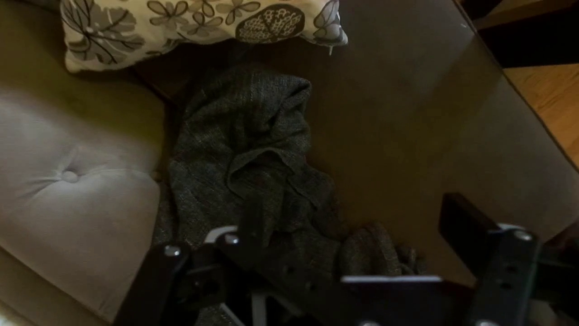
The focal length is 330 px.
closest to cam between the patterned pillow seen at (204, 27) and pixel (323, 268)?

patterned pillow seen at (204, 27)

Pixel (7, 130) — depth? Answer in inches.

15.9

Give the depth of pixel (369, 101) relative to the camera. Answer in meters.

0.632

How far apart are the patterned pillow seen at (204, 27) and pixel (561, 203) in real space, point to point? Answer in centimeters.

81.6

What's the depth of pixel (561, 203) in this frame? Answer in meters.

0.735

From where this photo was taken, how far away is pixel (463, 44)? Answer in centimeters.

64.2

